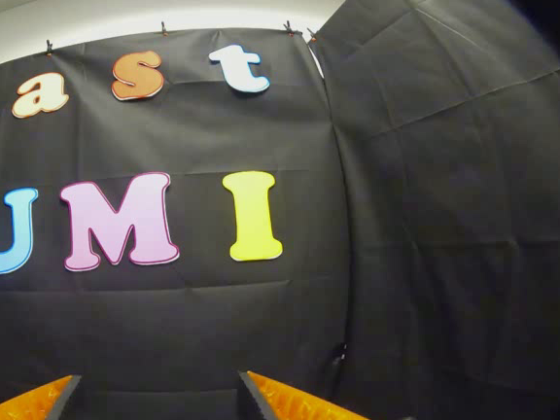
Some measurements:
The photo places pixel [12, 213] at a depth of 75.7 cm.
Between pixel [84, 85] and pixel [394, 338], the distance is 143.5 cm.
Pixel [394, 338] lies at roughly 80.3 cm from the camera.
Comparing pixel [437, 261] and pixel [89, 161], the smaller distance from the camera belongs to pixel [437, 261].
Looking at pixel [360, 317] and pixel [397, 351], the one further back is pixel [360, 317].
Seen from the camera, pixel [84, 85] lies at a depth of 97.0 cm.
